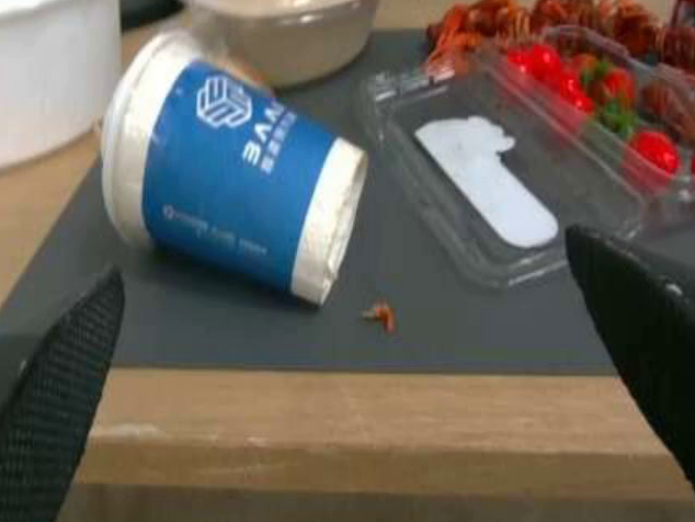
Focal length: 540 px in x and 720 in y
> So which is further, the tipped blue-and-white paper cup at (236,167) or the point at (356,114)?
point at (356,114)
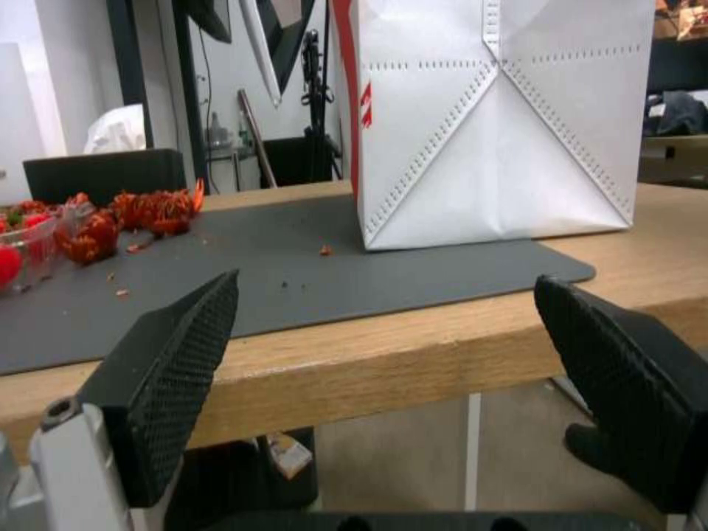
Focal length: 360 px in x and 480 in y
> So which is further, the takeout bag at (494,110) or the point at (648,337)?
takeout bag at (494,110)
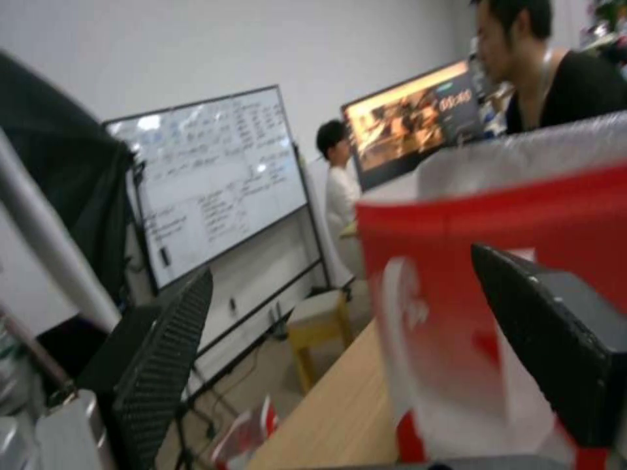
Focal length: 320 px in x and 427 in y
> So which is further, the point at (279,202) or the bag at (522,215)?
point at (279,202)
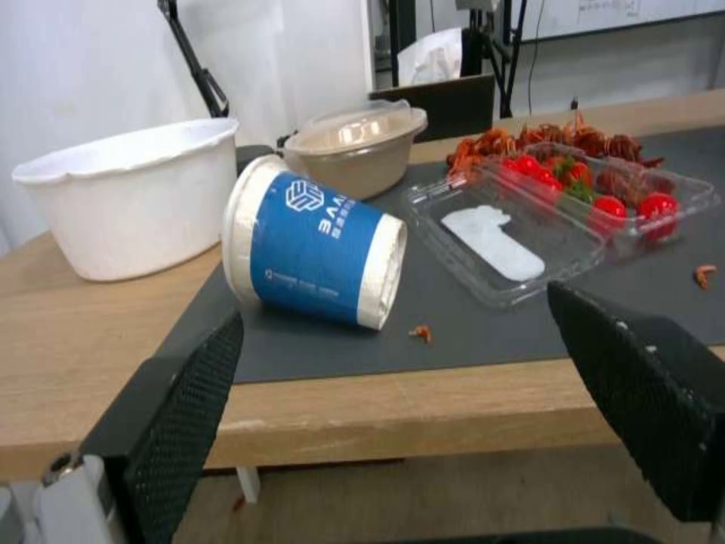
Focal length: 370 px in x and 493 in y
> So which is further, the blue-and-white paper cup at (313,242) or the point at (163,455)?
blue-and-white paper cup at (313,242)
